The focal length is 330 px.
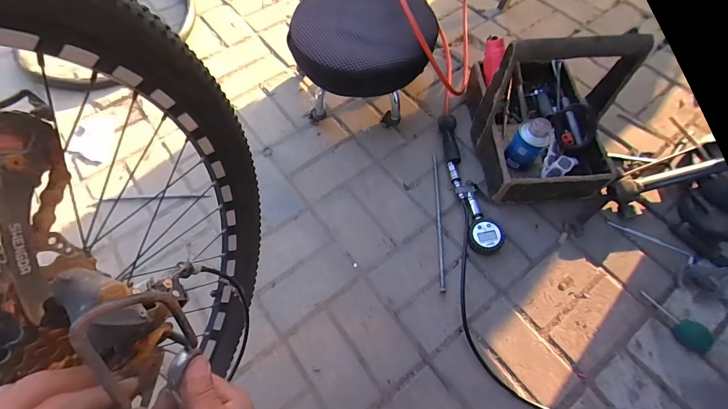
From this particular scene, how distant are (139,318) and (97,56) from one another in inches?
7.71

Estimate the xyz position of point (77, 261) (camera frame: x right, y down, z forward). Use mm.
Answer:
(-182, 36, 211)

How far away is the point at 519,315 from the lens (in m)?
0.64

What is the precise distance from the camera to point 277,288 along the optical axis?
67.5cm

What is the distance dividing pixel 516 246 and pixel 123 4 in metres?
0.71

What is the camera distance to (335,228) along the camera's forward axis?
73.6 centimetres

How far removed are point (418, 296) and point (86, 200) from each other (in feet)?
2.57

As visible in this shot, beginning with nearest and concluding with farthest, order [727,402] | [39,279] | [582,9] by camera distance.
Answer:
[39,279]
[727,402]
[582,9]

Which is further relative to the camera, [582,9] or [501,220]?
[582,9]

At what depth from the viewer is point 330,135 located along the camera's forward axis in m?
0.83

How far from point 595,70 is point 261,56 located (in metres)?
0.85

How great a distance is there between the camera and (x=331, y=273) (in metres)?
0.69

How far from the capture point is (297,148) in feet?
2.69

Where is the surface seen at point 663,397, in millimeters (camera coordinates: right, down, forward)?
(519, 336, 576)

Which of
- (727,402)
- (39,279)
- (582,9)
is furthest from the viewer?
(582,9)

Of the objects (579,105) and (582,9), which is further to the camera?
(582,9)

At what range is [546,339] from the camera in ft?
2.04

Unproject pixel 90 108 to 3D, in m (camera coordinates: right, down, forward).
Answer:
(-0.725, -0.255, 0.879)

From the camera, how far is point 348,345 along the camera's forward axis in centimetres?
62.7

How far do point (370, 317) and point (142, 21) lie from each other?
56.4 cm

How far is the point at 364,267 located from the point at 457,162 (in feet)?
1.05

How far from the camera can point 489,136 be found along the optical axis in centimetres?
70.6

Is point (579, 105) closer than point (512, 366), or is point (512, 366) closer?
point (512, 366)
